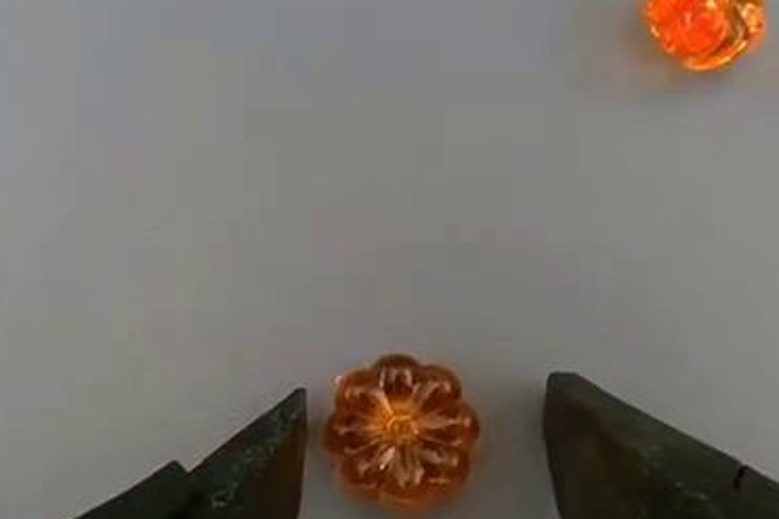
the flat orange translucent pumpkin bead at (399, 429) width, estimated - 0.023 metres.
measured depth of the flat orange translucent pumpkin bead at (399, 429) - 0.106 metres.
